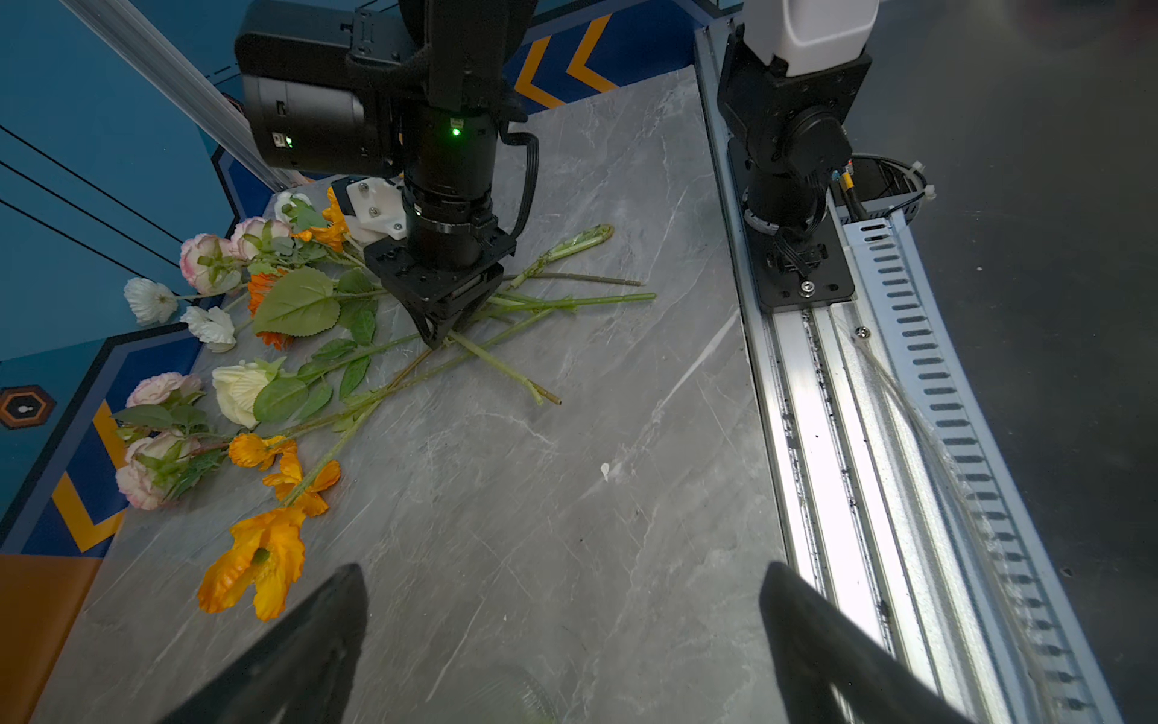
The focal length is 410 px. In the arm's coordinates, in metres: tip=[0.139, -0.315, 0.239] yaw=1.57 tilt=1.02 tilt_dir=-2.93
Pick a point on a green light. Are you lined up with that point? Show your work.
Green light: at (456, 131)
Going straight down, the gripper lands at: (663, 596)
Error right in the picture: about -0.063 m
Error up in the picture: about 0.207 m
Picture right, in the arm's axes = (cos(yaw), sin(yaw)) = (cos(1.57), sin(1.57)) = (0.001, 1.000)
Picture up, in the arm's axes = (-sin(yaw), cos(yaw)) = (-1.000, 0.001)
Move = error right * picture right + error up * picture up = -0.063 * (0.001, 1.000) + 0.207 * (-1.000, 0.001) = (-0.207, -0.063) m
New position = tip + move = (0.139, -0.315) + (-0.207, -0.063) = (-0.068, -0.378) m
Distance to move = sqrt((-0.207)^2 + (-0.063)^2) = 0.216 m
Lined up (within 0.02 m)? 0.216 >= 0.02, so no
